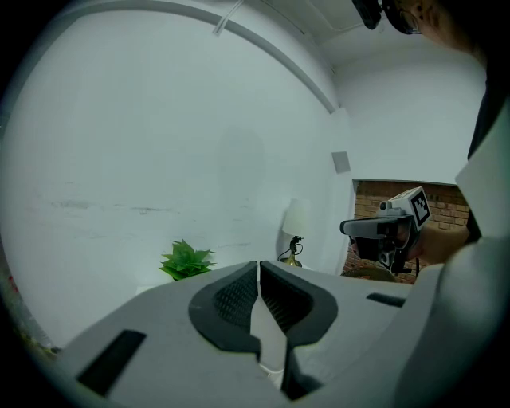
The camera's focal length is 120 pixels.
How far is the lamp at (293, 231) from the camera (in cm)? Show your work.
True size ≈ 12.0 cm
Edges: (282, 230), (307, 234)
Apparent size = √((307 - 282)² + (234 - 230)²) = 25 px
Depth = focal length · true size / apparent size = 120 · 12.0 / 25 = 57.6 cm
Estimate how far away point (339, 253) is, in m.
1.031
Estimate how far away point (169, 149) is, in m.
0.336
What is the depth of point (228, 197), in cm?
48.1
